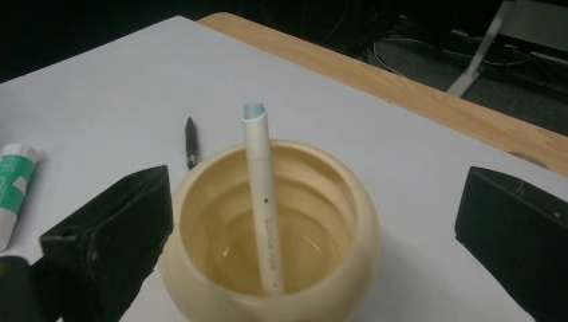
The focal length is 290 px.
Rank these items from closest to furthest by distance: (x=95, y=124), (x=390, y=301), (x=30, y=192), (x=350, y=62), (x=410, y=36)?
(x=390, y=301) < (x=30, y=192) < (x=95, y=124) < (x=350, y=62) < (x=410, y=36)

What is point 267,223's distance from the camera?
0.479 feet

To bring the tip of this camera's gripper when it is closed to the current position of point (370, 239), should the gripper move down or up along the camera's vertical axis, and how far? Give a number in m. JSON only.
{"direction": "down", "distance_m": 0.027}

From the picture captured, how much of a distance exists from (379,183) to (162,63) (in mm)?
327

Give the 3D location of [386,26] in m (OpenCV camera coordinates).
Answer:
(0.639, -0.835, 1.800)

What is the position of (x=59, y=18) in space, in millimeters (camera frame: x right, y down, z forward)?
(-386, -245, 498)

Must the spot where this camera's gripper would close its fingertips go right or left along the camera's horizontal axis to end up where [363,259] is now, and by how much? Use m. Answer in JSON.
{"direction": "right", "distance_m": 0.024}

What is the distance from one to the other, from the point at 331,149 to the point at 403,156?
71mm

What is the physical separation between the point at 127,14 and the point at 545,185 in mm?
709

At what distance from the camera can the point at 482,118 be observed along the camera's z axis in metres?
0.354

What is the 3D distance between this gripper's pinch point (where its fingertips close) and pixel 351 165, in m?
0.173

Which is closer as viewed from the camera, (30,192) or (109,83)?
(30,192)

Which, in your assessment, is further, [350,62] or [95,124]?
[350,62]

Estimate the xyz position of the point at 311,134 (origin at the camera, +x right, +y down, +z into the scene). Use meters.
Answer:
(0.029, -0.027, 0.304)

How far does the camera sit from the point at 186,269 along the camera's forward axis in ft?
0.366

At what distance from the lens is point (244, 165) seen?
0.160 meters

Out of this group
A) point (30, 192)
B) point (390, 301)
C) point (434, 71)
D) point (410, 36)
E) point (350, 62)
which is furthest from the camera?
point (410, 36)

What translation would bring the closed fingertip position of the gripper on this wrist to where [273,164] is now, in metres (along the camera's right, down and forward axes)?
(-0.014, -0.004, 0.053)

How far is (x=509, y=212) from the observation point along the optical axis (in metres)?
0.069

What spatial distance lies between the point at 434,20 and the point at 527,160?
148.9cm

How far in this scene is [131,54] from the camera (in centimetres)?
41.8

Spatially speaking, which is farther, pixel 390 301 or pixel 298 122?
pixel 298 122

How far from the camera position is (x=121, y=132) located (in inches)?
12.08

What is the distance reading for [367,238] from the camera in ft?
0.402

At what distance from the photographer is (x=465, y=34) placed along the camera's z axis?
170.4 cm

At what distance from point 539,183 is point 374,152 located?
0.148 m

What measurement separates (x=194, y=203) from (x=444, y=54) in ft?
6.369
